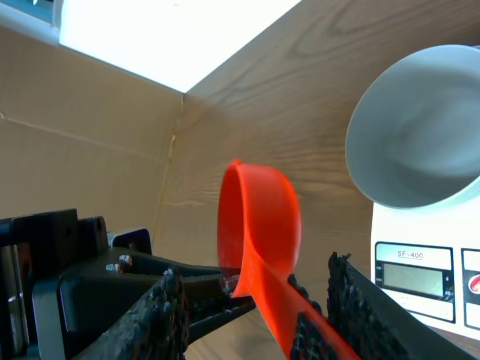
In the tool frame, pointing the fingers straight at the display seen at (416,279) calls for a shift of 14 centimeters to the right and 11 centimeters down.
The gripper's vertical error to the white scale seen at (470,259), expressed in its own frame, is 8 centimeters down.
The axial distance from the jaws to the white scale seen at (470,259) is 12 centimeters.
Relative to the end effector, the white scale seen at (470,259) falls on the right.
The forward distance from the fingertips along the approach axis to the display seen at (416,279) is 14 centimeters.
